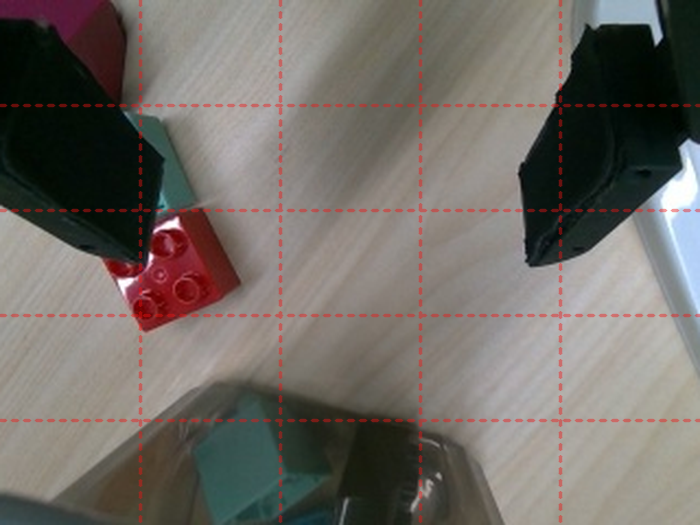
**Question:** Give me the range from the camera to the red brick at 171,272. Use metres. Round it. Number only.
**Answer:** 0.16

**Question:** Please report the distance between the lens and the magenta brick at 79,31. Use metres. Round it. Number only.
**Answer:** 0.15

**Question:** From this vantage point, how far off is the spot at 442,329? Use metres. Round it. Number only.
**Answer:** 0.18

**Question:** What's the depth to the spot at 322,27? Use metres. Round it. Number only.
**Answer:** 0.16

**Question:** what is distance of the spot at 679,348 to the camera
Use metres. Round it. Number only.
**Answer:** 0.17

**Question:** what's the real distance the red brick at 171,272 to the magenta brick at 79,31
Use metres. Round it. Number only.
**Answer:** 0.08

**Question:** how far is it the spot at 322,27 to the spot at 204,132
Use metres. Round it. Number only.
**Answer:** 0.05

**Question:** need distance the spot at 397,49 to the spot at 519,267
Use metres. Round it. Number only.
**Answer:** 0.09

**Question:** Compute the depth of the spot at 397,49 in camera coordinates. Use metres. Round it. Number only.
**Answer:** 0.16

